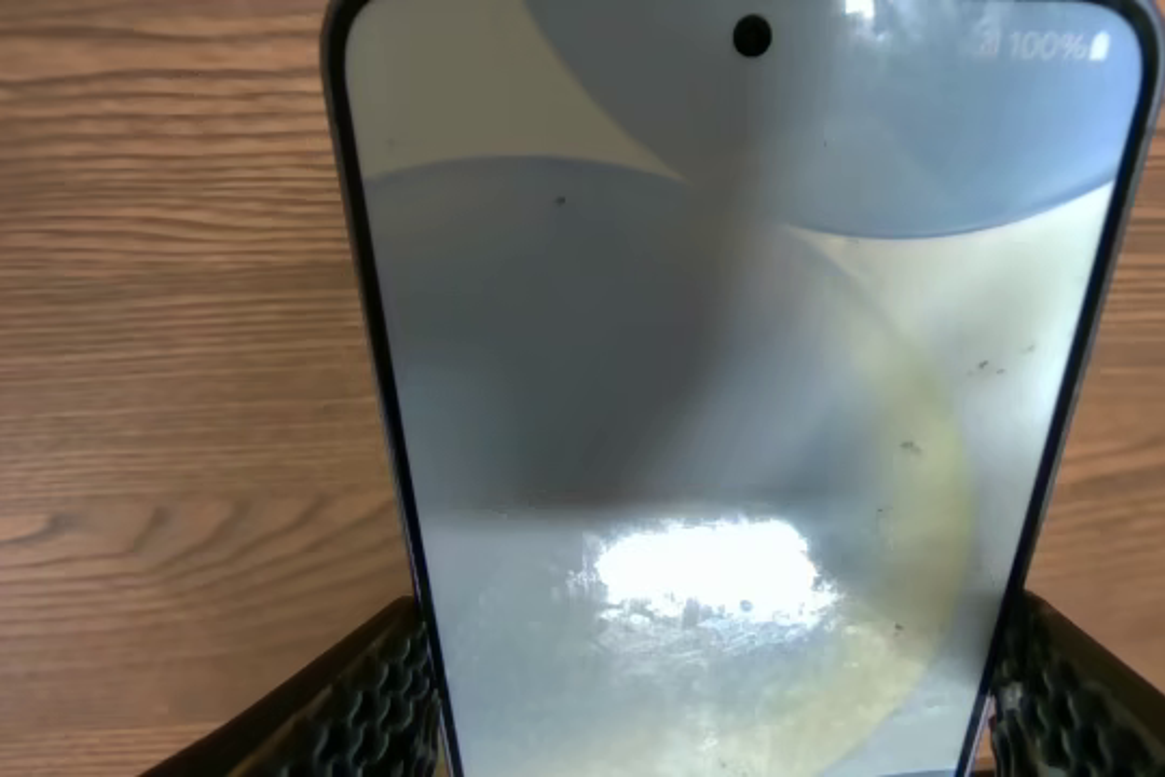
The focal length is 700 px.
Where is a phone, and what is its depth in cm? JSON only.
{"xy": [741, 216], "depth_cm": 7.2}
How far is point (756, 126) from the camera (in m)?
0.07
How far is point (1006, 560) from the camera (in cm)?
8.8
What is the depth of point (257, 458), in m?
0.26
